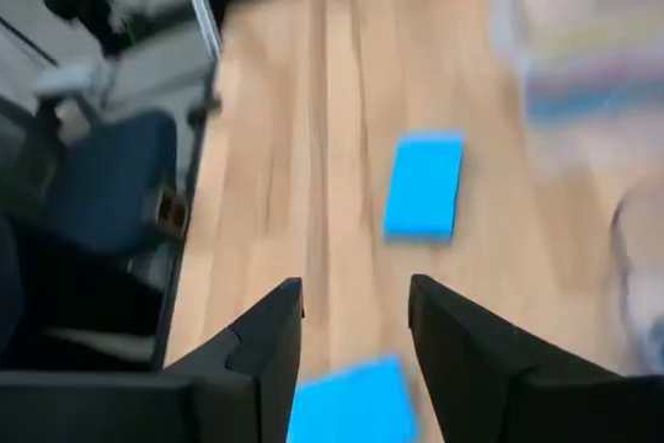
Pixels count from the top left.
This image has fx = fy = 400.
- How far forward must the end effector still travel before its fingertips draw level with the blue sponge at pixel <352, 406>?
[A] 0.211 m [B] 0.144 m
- B
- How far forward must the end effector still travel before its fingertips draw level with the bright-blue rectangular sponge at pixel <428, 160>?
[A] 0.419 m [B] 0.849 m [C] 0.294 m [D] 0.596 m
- C
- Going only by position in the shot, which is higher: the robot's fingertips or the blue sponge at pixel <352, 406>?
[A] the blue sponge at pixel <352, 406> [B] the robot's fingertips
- B
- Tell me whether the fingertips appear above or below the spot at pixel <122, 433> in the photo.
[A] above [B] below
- A
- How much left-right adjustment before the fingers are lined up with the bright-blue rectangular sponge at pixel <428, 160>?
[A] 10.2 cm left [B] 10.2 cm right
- B
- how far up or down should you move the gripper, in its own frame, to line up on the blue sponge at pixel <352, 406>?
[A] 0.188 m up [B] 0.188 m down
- B
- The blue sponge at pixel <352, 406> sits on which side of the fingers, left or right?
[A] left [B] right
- B
